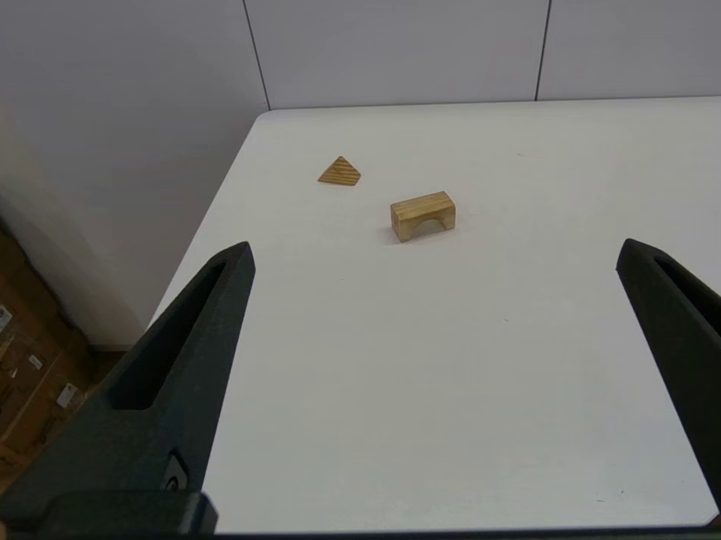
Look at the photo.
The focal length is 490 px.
Q: the camera and the arched block near [423, 217] more than 67 centimeters apart?
A: Nope.
Q: How far away does the spot at [415, 257] sit from the point where this was shot (centimeters)? No need to be exact.
A: 47 centimeters.
Q: What is the distance between the camera and the small triangular block near [339, 172] (centimeters)? No need to be exact.
A: 59 centimeters.
Q: How much farther off is the spot at [19, 170] than the spot at [459, 425] (centimeters)? No need to be exact.
A: 60 centimeters.
